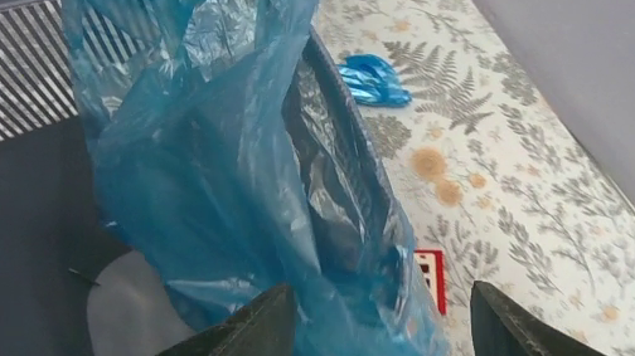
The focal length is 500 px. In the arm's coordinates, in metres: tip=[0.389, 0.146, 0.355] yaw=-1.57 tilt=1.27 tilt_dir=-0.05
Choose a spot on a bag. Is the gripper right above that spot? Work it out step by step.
Bag: at (237, 169)
Spot straight below the gripper: (368, 322)
Error right in the image ≈ -0.052 m
Error up in the image ≈ 0.053 m
Image right, in the arm's axes = (cos(yaw), sin(yaw)) = (cos(-1.57), sin(-1.57)) = (0.001, -1.000)
Image up, in the arm's axes = (-sin(yaw), cos(yaw)) = (1.000, 0.001)
Move = error right · image right + error up · image up = -0.052 · (0.001, -1.000) + 0.053 · (1.000, 0.001) = (0.053, 0.052) m
New position = tip + move = (0.389, 0.146) + (0.053, 0.052) = (0.442, 0.198) m
Length of the move = √(0.053² + 0.052²) = 0.074 m
Lined up (within 0.02 m)? 0.074 ≥ 0.02, so no
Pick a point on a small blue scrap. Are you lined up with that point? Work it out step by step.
Small blue scrap: at (371, 79)
Spot straight below the gripper: (368, 322)
Error right in the image ≈ 0.024 m
Error up in the image ≈ 0.328 m
Image right, in the arm's axes = (cos(yaw), sin(yaw)) = (cos(-1.57), sin(-1.57)) = (0.001, -1.000)
Image up, in the arm's axes = (-sin(yaw), cos(yaw)) = (1.000, 0.001)
Move = error right · image right + error up · image up = 0.024 · (0.001, -1.000) + 0.328 · (1.000, 0.001) = (0.328, -0.024) m
New position = tip + move = (0.389, 0.146) + (0.328, -0.024) = (0.717, 0.122) m
Length of the move = √(0.328² + (-0.024)²) = 0.329 m
Lined up (within 0.02 m)? 0.329 ≥ 0.02, so no
